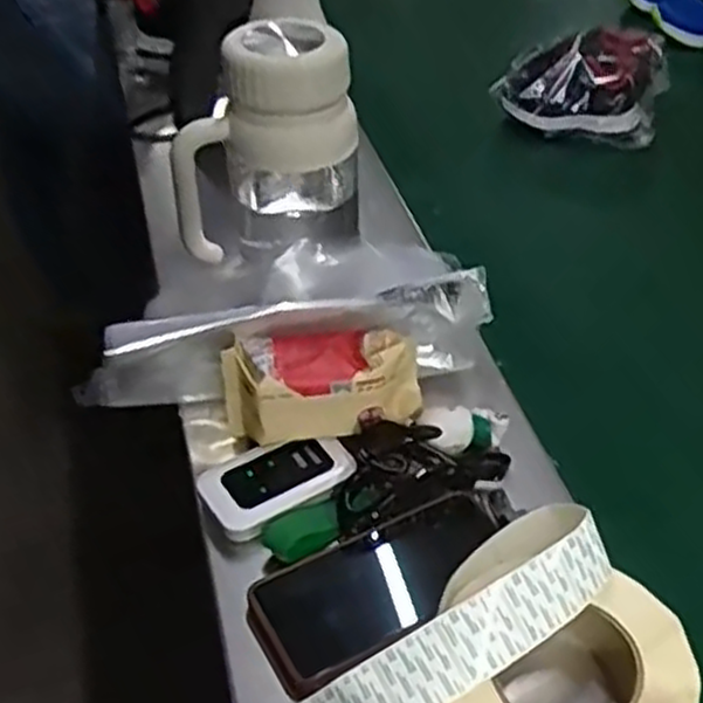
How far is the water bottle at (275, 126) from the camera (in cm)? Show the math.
Edges: (222, 42), (222, 258)
Real size ≈ 16.5 cm
Size in pixels = 258 - 42 = 216 px
Focal length ≈ 900 px
Depth = focal length × real size / size in pixels = 900 × 16.5 / 216 = 68.8 cm
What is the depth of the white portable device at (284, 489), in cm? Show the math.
Edges: (214, 516), (338, 439)
Real size ≈ 9.6 cm
Size in pixels = √((338 - 214)² + (516 - 439)²) = 146 px
Depth = focal length × real size / size in pixels = 900 × 9.6 / 146 = 59.2 cm
